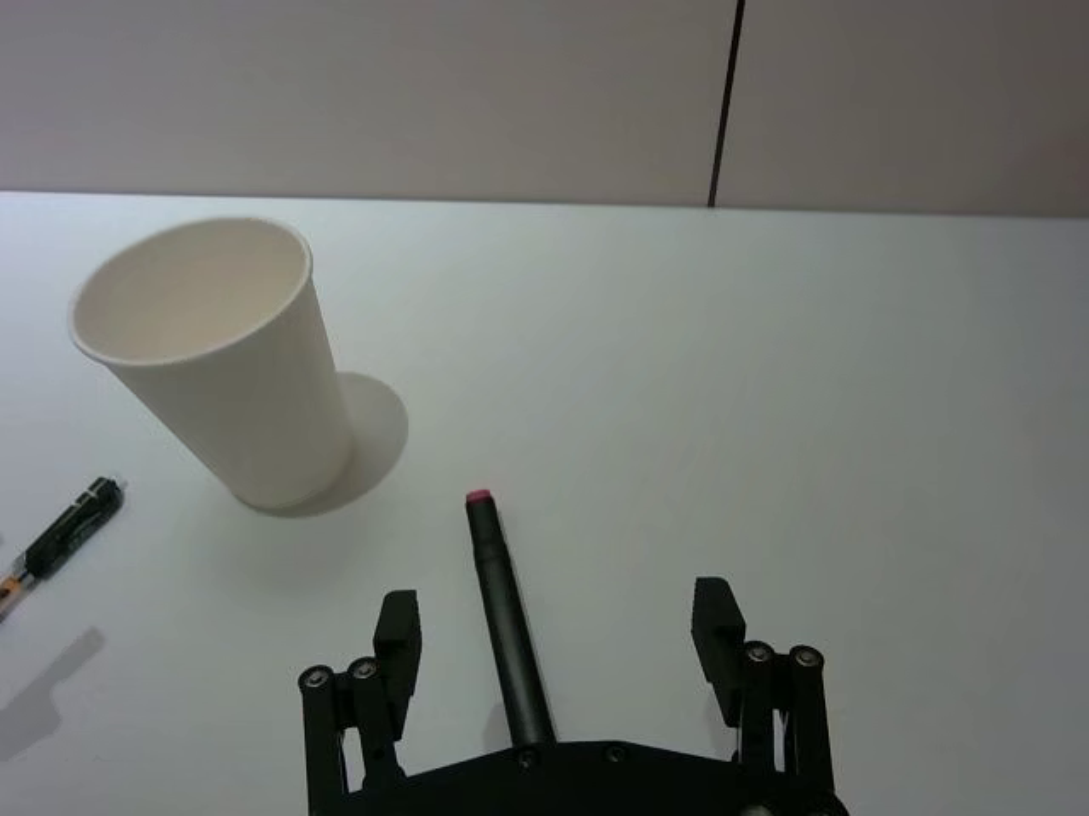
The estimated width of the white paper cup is 8.3 centimetres.
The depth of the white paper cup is 22.8 centimetres.
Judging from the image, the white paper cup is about 12.4 centimetres long.
